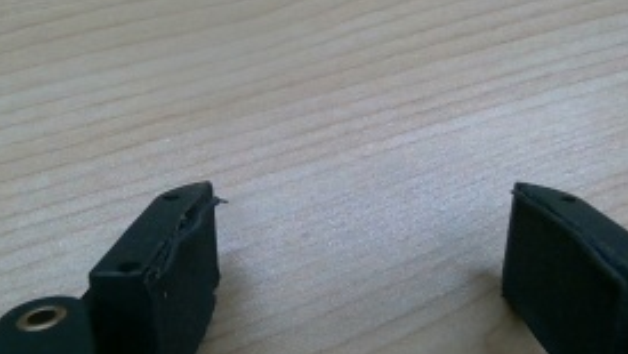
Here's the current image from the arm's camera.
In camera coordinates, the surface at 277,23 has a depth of 6 inches.
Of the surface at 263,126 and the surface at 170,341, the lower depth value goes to the surface at 170,341.
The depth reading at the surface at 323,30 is 6 inches.
